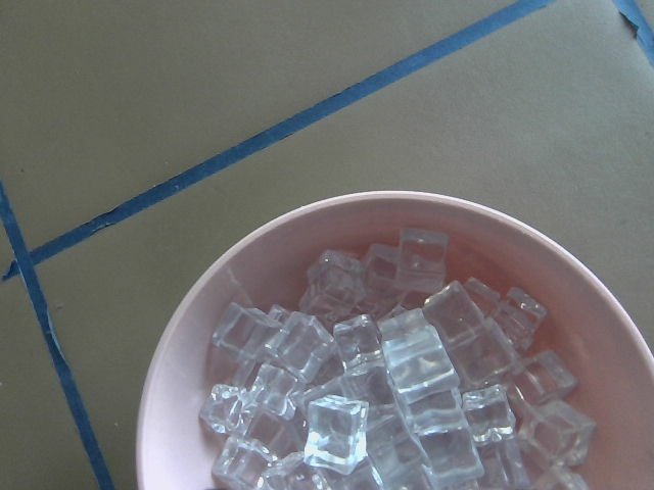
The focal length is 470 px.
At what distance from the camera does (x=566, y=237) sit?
269 millimetres

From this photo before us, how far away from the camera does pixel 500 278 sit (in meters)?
0.222

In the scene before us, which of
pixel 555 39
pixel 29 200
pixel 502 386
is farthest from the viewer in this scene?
pixel 29 200

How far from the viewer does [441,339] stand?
0.218 meters

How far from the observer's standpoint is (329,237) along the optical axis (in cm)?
22.2

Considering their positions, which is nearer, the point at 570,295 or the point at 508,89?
the point at 570,295

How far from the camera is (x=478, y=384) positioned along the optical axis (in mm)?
216

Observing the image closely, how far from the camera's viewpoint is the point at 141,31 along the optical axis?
0.314m

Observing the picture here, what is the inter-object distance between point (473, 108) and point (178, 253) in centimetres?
20.2

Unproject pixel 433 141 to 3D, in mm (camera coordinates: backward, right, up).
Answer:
(-283, 63, 61)

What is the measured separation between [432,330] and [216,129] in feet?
0.616

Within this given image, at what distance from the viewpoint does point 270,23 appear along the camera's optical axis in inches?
11.92

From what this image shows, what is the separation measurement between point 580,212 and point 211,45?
25.0 cm

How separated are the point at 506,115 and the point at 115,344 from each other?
278mm

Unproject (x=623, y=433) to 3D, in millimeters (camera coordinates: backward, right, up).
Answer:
(-191, 120, -77)

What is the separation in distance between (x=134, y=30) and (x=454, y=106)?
0.709ft

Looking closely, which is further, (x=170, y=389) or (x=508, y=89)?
(x=508, y=89)

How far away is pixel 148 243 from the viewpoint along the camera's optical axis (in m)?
0.301

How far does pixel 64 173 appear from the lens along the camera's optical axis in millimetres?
313

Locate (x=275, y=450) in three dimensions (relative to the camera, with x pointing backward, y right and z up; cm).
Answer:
(-22.9, -2.6, -10.1)

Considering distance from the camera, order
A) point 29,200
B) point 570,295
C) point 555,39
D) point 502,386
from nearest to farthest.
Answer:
point 570,295 < point 502,386 < point 555,39 < point 29,200

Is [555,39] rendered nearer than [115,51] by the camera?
Yes
